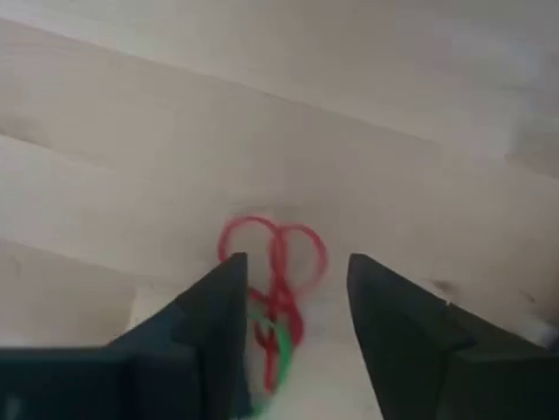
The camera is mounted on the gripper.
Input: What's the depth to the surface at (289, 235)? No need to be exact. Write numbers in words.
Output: Sixteen centimetres.
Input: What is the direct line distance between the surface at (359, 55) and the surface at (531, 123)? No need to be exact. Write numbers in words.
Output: Seven centimetres.
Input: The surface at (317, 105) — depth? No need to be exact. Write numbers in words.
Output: Sixteen centimetres.
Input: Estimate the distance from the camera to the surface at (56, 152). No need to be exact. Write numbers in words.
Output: Sixteen centimetres.
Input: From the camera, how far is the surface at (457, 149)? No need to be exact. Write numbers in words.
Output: Sixteen centimetres.
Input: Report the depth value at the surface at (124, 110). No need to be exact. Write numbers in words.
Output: Sixteen centimetres.
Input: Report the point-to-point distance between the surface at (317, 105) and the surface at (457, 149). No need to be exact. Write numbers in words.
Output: Six centimetres.
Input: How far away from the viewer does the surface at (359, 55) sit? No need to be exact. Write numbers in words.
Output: Fifteen centimetres.
